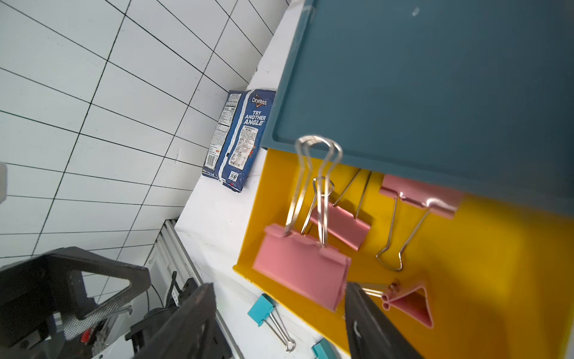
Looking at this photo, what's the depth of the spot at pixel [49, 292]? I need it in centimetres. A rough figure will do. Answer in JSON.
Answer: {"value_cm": 16}
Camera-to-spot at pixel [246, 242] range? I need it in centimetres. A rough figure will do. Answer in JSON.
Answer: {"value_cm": 19}
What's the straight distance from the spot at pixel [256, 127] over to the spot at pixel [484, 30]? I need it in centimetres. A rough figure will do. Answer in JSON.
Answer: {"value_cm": 40}
